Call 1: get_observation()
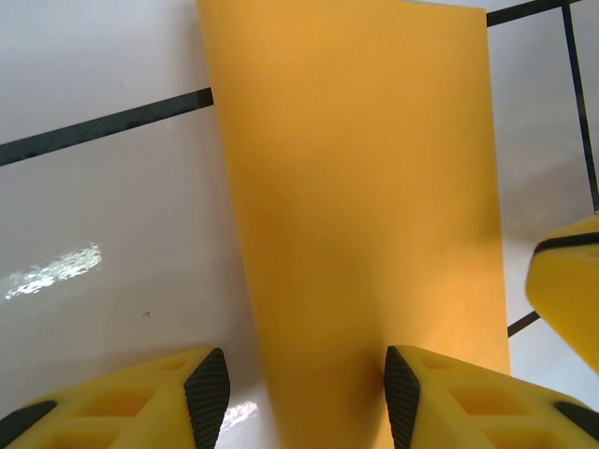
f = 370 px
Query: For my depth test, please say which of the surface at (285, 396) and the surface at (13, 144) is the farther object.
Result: the surface at (285, 396)
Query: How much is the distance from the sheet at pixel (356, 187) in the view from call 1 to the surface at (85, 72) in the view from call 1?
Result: 6.7 cm
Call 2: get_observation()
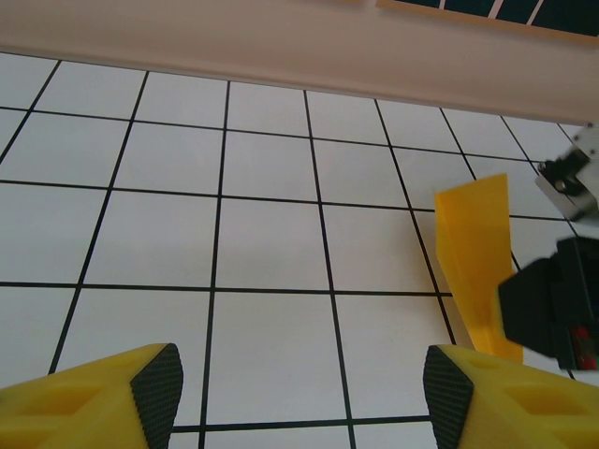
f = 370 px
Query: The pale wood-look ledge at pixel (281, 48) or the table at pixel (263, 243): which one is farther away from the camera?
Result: the pale wood-look ledge
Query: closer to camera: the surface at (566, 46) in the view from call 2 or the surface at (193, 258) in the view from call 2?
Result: the surface at (193, 258) in the view from call 2
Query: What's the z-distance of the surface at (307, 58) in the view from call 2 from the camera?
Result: 49.8 cm
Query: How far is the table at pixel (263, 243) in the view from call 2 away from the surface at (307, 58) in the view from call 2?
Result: 29.7 cm
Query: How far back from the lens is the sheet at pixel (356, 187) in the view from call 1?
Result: 9.8 cm
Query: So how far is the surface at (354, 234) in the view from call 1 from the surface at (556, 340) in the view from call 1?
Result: 9.8 cm
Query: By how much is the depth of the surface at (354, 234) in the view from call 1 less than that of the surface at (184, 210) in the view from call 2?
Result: 24.1 cm
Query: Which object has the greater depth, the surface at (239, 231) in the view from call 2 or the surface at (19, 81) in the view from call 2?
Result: the surface at (19, 81) in the view from call 2
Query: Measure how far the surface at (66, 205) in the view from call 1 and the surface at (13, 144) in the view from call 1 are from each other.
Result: 1.5 cm
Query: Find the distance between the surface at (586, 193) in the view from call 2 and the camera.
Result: 21.5 cm
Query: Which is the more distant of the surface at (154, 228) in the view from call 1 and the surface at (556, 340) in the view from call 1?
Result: the surface at (556, 340) in the view from call 1
